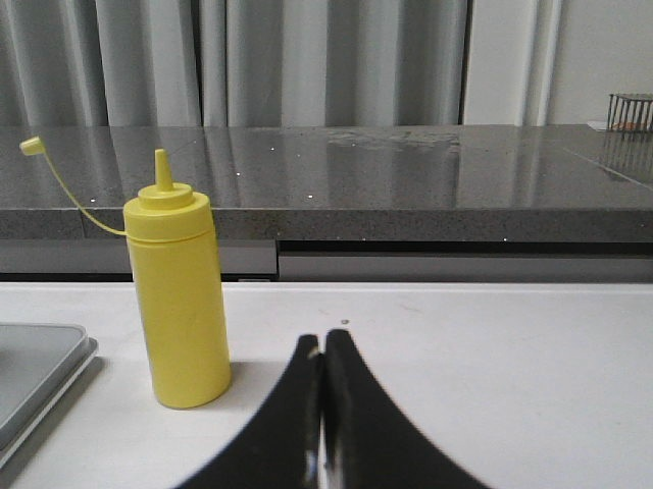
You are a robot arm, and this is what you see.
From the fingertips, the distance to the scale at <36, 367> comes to 37.4 cm.
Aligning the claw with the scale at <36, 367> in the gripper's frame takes 23.2 cm to the left and 17.0 cm down.
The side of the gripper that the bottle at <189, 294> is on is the left.
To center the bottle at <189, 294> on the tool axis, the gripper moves 10.2 cm to the left and 10.0 cm down.
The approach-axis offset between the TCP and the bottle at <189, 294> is 22.8 cm.
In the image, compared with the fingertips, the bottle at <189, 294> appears higher.
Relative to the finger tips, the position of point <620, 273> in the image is higher.
